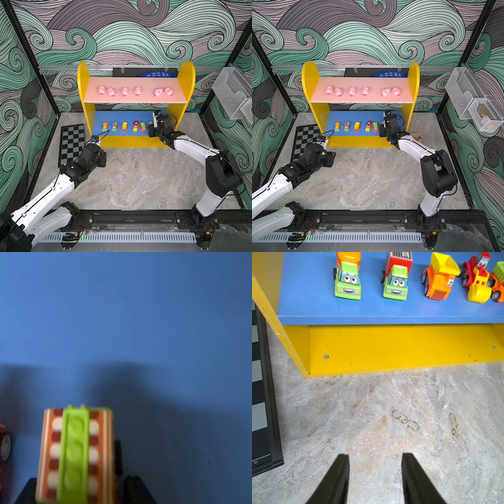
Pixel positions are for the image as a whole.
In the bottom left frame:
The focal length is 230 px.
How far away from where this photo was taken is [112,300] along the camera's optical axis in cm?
14.3

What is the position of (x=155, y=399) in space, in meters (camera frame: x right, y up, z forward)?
(0.013, -0.010, 0.123)

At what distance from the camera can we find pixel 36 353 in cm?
12.6

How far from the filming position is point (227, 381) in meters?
0.130

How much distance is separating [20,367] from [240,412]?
0.366ft

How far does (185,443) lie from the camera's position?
117mm

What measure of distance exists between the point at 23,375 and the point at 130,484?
73 millimetres

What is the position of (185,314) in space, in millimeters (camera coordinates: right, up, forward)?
(33, 35, 143)

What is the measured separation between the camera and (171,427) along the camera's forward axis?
4.68 inches

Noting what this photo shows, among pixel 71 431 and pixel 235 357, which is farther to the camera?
pixel 235 357

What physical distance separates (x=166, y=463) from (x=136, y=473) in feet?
0.045

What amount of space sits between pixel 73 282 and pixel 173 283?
6.3 centimetres

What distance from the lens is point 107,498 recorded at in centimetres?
7.5

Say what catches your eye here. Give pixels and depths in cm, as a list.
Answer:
- blue shelf [210, 330]: 14.0 cm

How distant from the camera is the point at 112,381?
0.407 ft

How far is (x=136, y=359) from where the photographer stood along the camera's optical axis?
0.130 m

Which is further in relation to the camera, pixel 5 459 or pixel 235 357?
pixel 235 357

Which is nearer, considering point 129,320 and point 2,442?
point 2,442
